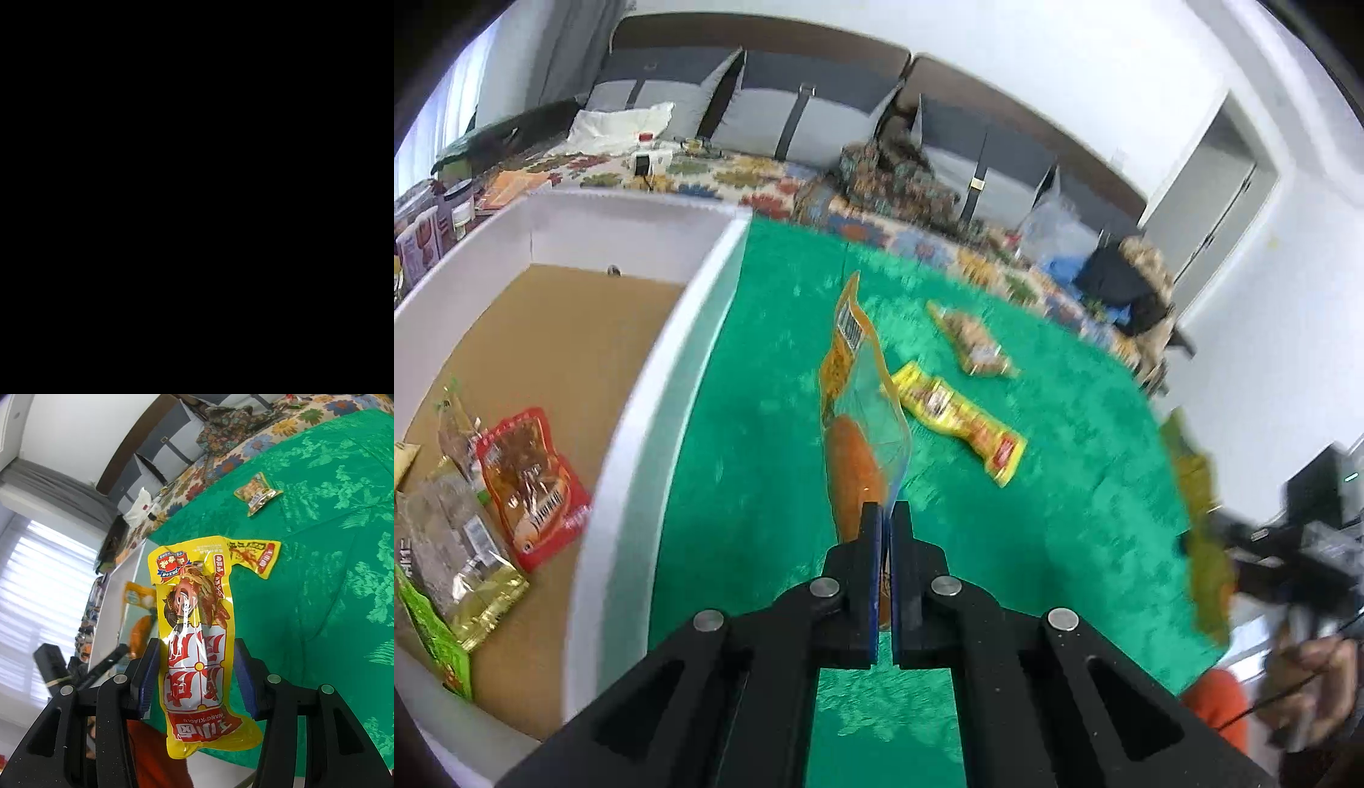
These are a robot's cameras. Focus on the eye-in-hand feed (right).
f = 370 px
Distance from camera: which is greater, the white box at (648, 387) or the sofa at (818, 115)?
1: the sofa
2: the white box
1
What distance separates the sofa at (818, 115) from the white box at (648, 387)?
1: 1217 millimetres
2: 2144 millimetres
1
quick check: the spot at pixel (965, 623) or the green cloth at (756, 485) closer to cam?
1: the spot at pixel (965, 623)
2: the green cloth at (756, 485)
1
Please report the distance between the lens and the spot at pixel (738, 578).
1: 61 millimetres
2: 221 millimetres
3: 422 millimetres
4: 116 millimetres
2
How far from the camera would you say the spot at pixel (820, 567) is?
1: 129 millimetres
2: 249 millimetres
2
